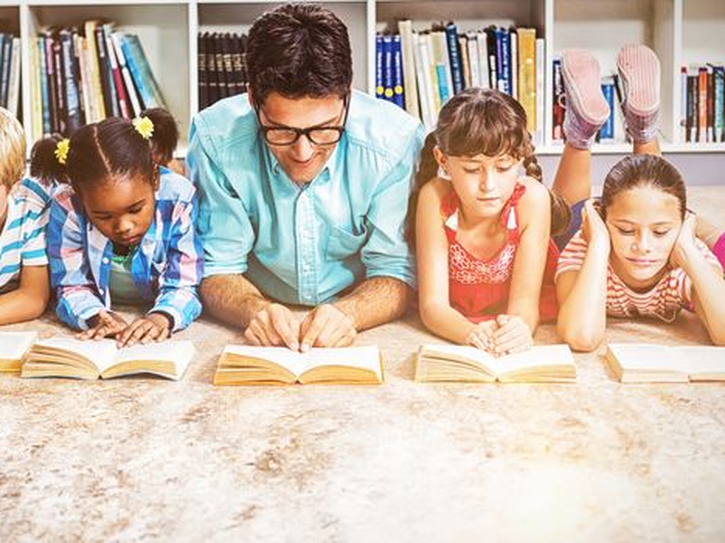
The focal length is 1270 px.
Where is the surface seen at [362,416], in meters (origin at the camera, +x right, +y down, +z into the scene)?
(0.00, 0.23, 2.03)

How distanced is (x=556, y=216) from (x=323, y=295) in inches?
19.4

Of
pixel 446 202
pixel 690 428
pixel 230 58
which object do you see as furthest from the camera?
pixel 230 58

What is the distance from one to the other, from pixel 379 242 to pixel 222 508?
0.90 m

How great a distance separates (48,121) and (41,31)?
320mm

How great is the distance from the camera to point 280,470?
182 cm

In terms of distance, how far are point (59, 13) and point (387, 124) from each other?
2.03 m

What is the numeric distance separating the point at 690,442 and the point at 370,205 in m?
0.82

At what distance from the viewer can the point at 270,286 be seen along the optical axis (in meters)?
2.63

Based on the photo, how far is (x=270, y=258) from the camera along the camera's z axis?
8.33 ft

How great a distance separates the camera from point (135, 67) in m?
3.93

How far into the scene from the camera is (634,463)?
6.07 feet

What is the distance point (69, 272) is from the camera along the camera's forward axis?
2.48 meters

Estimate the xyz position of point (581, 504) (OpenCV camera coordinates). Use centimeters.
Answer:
(29, 31, 172)

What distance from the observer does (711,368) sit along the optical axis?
218 cm

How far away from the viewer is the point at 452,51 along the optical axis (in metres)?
3.94

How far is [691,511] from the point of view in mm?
1697

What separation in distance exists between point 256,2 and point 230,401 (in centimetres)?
190

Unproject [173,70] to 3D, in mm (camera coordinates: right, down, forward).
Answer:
(-625, -664, 4145)

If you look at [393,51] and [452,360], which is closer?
[452,360]

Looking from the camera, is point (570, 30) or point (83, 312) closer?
point (83, 312)

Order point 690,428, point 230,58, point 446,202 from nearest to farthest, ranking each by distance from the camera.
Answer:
point 690,428
point 446,202
point 230,58

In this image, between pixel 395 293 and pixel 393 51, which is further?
pixel 393 51
